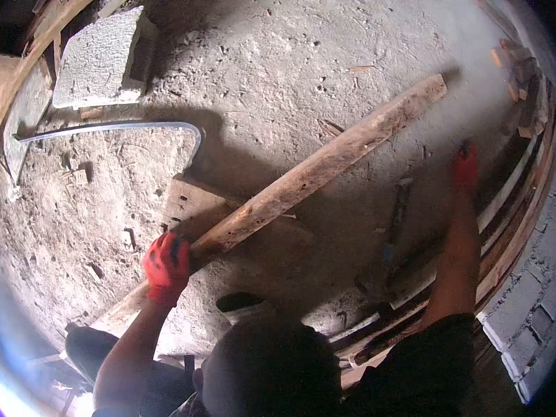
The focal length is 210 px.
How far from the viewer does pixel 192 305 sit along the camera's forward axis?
498mm

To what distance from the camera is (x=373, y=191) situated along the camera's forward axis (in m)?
0.433

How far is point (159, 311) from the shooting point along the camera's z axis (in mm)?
293

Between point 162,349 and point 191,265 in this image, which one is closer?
point 191,265

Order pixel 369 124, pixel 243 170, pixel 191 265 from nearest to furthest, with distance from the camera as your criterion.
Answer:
pixel 369 124 < pixel 191 265 < pixel 243 170

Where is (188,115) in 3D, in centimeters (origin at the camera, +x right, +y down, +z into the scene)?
(-15.8, -16.7, 33.3)

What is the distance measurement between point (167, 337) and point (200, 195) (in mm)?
550

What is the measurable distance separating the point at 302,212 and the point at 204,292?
0.313 meters

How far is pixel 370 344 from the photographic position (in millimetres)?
522

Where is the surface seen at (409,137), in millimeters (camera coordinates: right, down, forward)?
(301, -161, 400)

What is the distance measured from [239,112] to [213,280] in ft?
1.221

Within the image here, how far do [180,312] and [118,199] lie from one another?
13.82 inches

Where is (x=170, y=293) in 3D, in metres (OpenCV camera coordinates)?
(-0.182, 0.146, 0.313)

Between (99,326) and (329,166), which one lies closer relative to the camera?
(329,166)

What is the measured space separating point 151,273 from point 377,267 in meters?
0.514

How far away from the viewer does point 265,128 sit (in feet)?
1.195

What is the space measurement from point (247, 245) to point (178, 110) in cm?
30.5

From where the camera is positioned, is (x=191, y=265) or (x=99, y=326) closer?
(x=191, y=265)

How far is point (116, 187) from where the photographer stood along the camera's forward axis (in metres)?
0.358

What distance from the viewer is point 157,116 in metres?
0.323

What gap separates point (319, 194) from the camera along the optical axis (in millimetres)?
420

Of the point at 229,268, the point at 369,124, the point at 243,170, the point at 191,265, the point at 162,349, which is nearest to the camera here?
the point at 369,124

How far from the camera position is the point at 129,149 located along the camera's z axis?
1.103 ft
